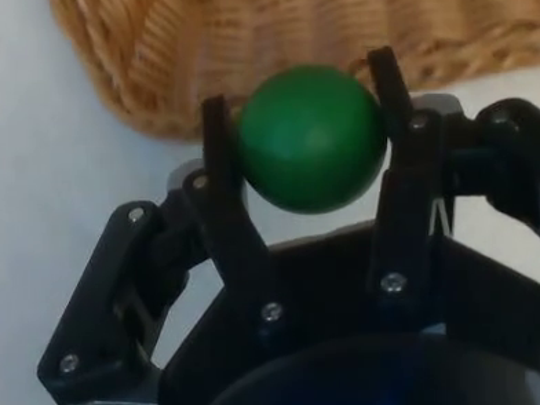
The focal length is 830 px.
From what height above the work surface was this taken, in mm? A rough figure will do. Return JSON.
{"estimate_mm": 344}
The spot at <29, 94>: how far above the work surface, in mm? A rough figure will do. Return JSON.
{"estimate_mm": 0}
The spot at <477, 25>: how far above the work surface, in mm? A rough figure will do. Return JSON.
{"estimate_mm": 49}
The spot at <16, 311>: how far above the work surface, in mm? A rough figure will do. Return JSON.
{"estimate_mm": 0}
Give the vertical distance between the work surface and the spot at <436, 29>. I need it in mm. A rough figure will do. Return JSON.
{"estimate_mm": 46}
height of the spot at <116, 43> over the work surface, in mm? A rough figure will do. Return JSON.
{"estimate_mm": 57}
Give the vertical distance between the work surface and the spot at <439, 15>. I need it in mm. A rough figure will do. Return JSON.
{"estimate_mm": 39}
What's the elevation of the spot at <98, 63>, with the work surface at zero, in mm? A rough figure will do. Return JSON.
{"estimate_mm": 61}
